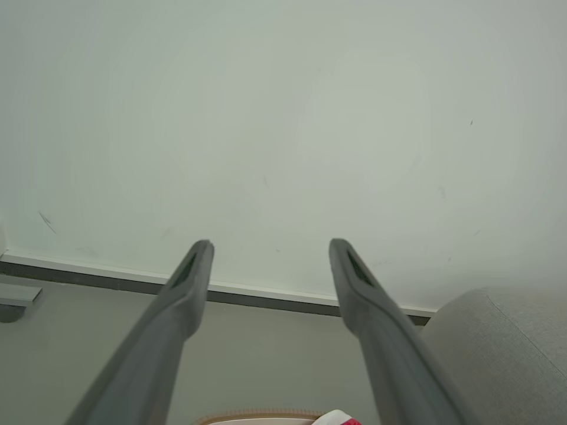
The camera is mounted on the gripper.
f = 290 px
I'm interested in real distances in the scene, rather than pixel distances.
Q: Tell me how far it is between point (x=400, y=386) and point (x=231, y=320). Use a full sentence.
A: Measured point to point, point (x=400, y=386) and point (x=231, y=320) are 751 mm apart.
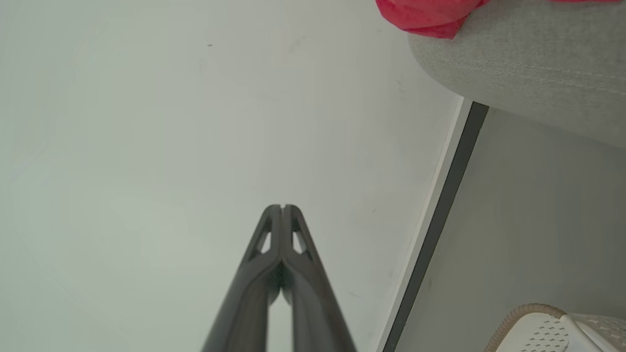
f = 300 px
Q: Tell me how far it is between point (x=115, y=115) and point (x=415, y=206). Use a full sentence.
A: Measured point to point, point (x=115, y=115) and point (x=415, y=206) are 705 mm apart.
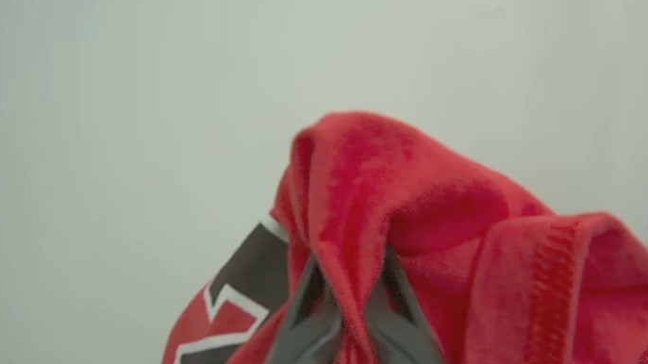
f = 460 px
Q: Tell me how far it is between point (x=157, y=72) and point (x=29, y=315). Use a full sentence.
A: Measured point to point, point (x=157, y=72) and point (x=29, y=315) are 324 mm apart.
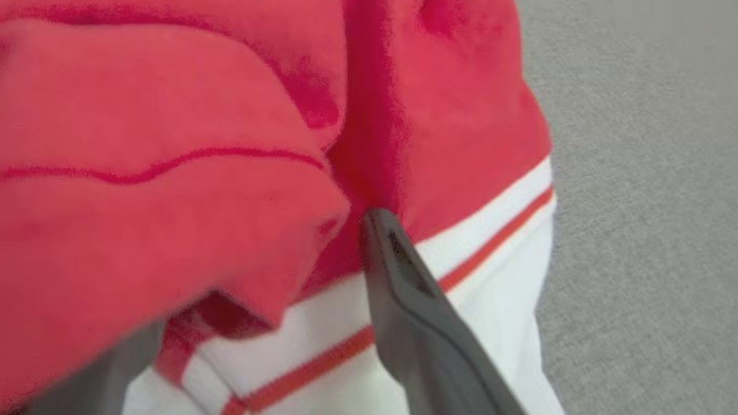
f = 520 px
Q: Tell me how far it is between point (x=610, y=6) and point (x=686, y=59). Use a full sentence.
A: Measured point to point, point (x=610, y=6) and point (x=686, y=59) are 43 mm apart.
